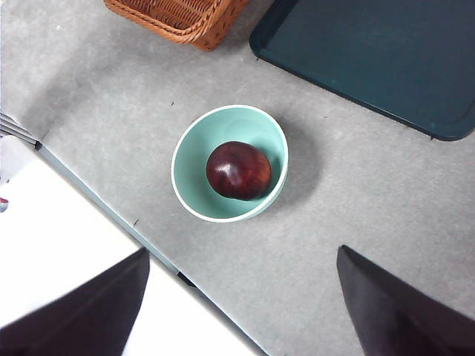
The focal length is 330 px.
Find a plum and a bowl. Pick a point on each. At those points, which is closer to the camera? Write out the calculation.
Plum: pixel (237, 170), depth ≈ 31.3 cm
Bowl: pixel (197, 148), depth ≈ 35.7 cm
Depths: 31.3 < 35.7
Closer to the camera: plum
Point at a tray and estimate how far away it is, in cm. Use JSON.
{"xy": [371, 60], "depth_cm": 35.9}
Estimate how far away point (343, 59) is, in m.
0.37
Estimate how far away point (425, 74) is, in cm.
33.6
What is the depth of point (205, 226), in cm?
36.9
